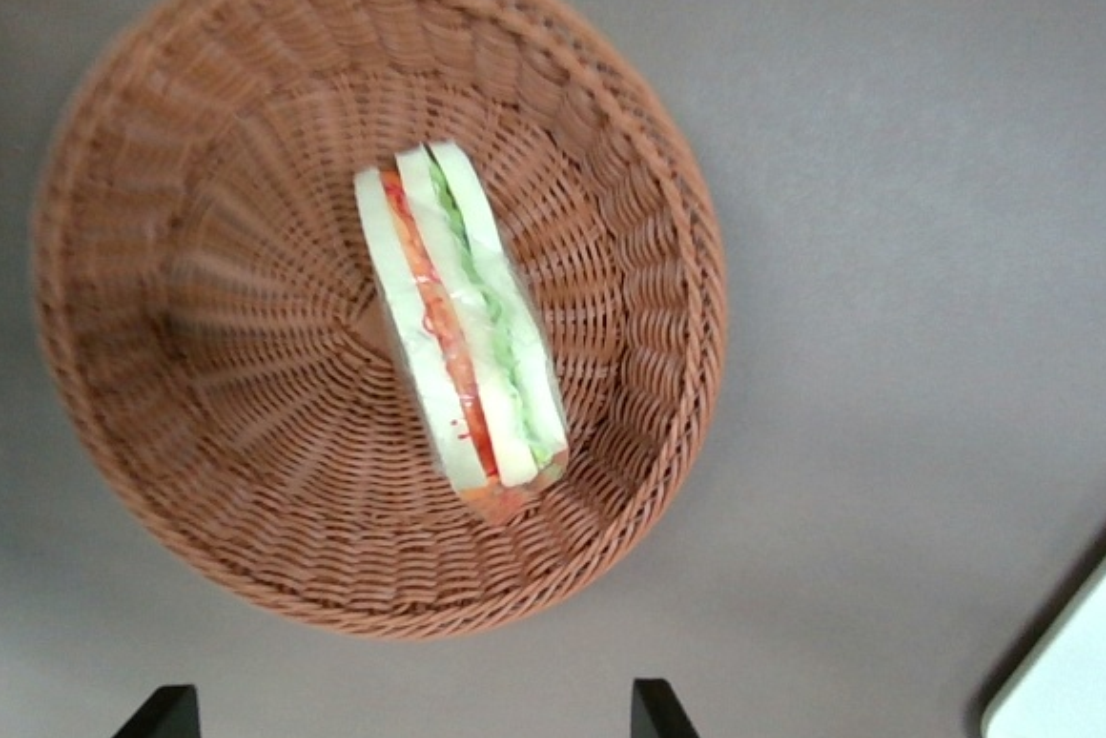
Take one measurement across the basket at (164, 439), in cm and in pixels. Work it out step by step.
Real size ≈ 28.7 cm
Edge pixels: (39, 309), (725, 309)
Apparent size = 725 − 39 = 686 px
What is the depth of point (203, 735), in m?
0.463
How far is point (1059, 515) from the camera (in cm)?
38.0
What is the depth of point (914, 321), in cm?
34.8
